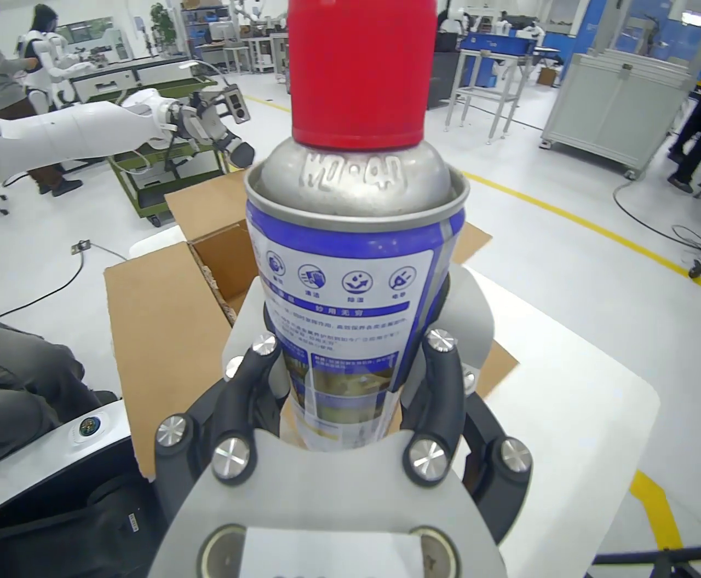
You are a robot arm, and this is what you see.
In camera coordinates, the spot at (116, 289) has a depth of 1.1 ft.
In camera coordinates, the spot at (475, 92) has a depth of 10.9 ft.
In camera coordinates, the spot at (607, 144) has a depth of 7.7 ft.
In camera coordinates, the spot at (343, 356) has a depth of 0.3 ft.
In camera coordinates, the spot at (483, 196) has a depth of 7.0 ft.
In camera coordinates, the spot at (520, 61) has a depth of 8.3 ft.
The image puts the spot at (129, 467) at a depth of 1.9 ft.
